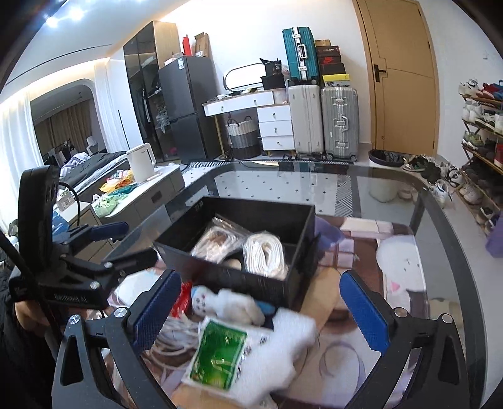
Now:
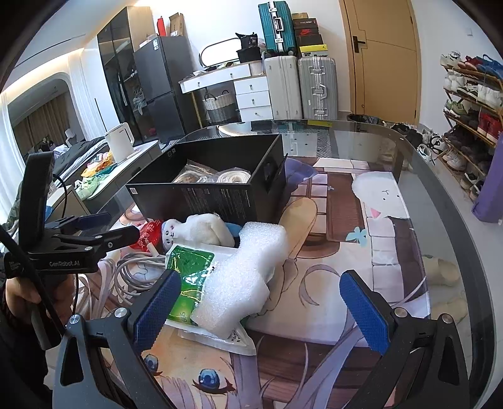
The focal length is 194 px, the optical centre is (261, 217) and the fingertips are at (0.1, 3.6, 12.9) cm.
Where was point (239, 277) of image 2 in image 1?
[272, 364]
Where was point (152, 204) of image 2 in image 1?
[180, 262]
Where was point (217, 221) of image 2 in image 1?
[251, 304]
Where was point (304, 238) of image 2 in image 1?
[328, 315]
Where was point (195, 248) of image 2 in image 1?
[228, 324]
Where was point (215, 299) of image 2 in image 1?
[249, 379]
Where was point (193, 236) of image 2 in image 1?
[226, 315]
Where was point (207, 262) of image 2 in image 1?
[240, 341]
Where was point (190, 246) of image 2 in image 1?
[224, 322]
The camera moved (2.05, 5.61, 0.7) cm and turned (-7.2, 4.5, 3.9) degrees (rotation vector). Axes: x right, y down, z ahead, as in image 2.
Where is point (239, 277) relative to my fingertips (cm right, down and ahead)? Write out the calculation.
Match in image 1: (272, 364)
Lens distortion: too large to triangulate
Estimated depth ≈ 12.0 cm
Right of the camera = (x - centre x) × depth / focal length = (239 - 261) × 12.0 / 194 = -1.4 cm
Down from the camera = (y - centre y) × depth / focal length = (277 - 217) × 12.0 / 194 = 3.7 cm
Offset = (right, down, depth) - fingertips = (-1.4, 3.7, 12.0) - (0.1, 3.6, 12.9) = (-1.5, 0.1, -0.9) cm
Would the fingertips close on that exact spot? yes
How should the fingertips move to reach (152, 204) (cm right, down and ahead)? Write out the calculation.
Match in image 1: (180, 262)
Lens distortion: too large to triangulate
Estimated depth ≈ 20.7 cm
Right of the camera ≈ -13.1 cm
Down from the camera ≈ -1.6 cm
Offset = (right, down, depth) - fingertips = (-13.1, -1.6, 20.7) - (0.1, 3.6, 12.9) = (-13.2, -5.2, 7.8) cm
Would the fingertips close on that exact spot? no
